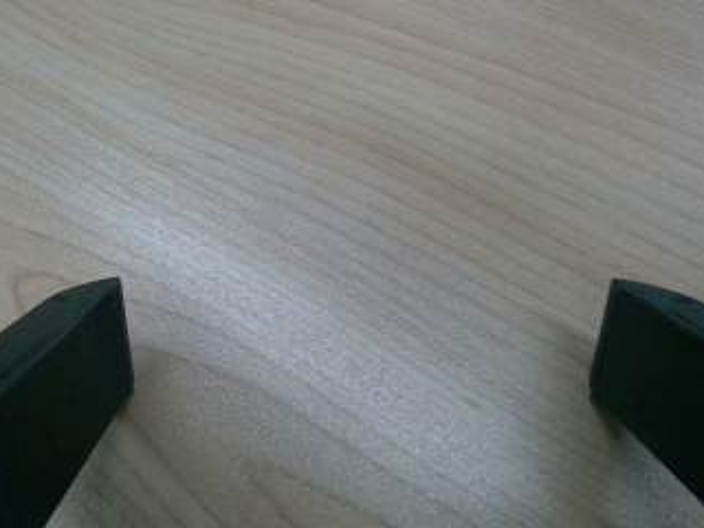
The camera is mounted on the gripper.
3D dist pixel column 256, row 267 to pixel column 467, row 445:
5.7 cm
depth to pixel column 31, row 190:
11.2 cm
more remote of pixel column 467, row 445 and pixel column 476, row 232:
Pixel column 476, row 232
farther from viewpoint pixel column 408, row 89 vs pixel column 236, row 456:
Pixel column 408, row 89
pixel column 256, row 267 depth (from camera):
10.7 cm
pixel column 320, row 190 depth estimate:
11.7 cm
